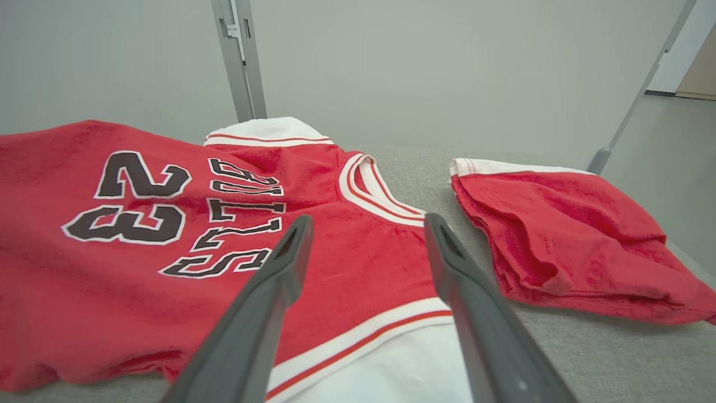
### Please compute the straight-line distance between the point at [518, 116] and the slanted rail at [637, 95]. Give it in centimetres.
approx. 32.4 centimeters

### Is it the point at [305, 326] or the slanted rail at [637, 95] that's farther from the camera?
the slanted rail at [637, 95]

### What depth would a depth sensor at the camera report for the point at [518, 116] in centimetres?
approx. 71.7 centimeters

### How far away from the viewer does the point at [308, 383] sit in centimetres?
approx. 14.1 centimeters

